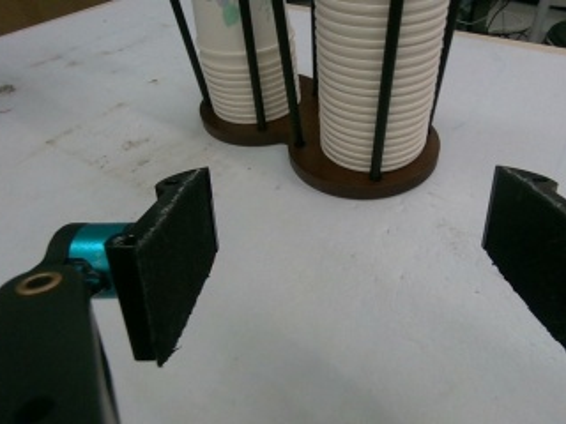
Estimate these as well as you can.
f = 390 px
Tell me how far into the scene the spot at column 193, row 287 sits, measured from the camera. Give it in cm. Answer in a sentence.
That's 9.7cm.
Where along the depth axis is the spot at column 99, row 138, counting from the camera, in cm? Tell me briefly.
About 33.1cm.
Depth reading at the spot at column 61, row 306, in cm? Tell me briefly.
Looks like 6.5cm.
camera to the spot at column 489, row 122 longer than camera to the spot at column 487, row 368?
Yes
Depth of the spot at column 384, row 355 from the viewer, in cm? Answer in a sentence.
It's about 16.8cm away.
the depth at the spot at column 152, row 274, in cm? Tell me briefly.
Close to 7.7cm.
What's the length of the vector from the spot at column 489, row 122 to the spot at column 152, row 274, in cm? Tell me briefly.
Close to 29.3cm.
